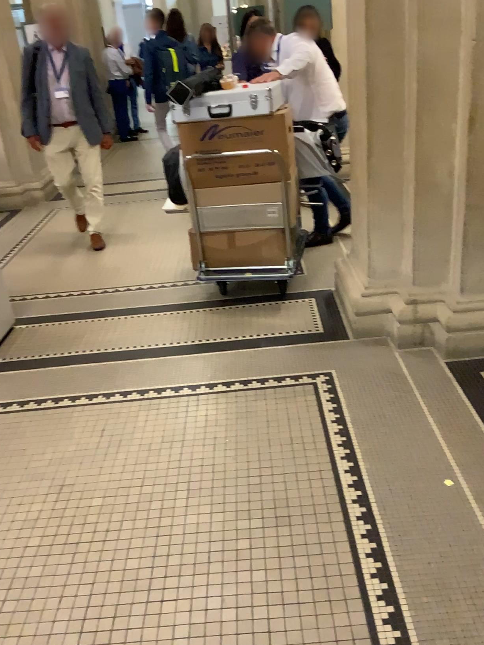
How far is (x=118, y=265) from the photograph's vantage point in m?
4.72

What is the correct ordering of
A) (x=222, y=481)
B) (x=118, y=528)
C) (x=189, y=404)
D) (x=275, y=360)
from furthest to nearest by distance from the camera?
(x=275, y=360) → (x=189, y=404) → (x=222, y=481) → (x=118, y=528)

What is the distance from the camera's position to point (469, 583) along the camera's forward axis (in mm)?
1791

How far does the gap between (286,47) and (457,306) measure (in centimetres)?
200

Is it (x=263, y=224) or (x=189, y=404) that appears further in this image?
(x=263, y=224)

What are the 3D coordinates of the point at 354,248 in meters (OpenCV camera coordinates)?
(0.58, -0.38, 3.23)

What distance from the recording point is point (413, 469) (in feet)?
7.47

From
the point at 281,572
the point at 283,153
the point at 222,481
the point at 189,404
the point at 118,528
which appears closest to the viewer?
the point at 281,572

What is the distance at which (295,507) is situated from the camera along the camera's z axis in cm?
216

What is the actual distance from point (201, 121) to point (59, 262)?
1.99 meters

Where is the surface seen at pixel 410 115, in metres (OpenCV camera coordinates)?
(0.75, -0.92, 2.81)

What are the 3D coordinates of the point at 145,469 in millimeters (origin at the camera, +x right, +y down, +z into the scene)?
(-376, 571, 2436)

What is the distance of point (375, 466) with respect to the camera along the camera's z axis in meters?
2.31

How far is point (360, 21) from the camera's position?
2873 millimetres

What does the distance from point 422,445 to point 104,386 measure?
1.53 m

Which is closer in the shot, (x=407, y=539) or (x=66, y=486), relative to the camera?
(x=407, y=539)

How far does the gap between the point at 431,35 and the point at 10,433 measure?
2.47 m

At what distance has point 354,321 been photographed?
3.35 meters

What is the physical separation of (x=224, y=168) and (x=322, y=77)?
0.89 meters

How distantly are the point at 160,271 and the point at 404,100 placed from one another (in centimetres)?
224

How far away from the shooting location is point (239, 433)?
8.52 feet

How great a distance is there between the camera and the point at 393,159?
9.58 ft
